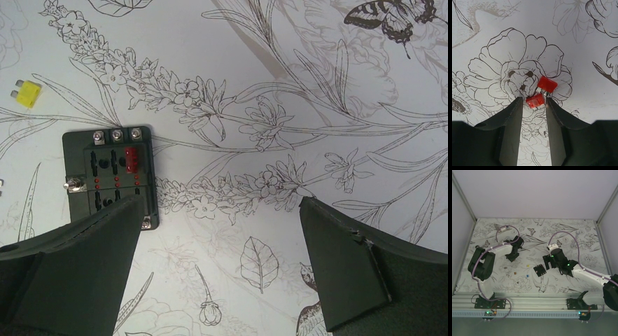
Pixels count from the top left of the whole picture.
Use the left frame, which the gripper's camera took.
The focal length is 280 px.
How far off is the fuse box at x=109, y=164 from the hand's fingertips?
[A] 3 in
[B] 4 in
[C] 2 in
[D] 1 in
[B]
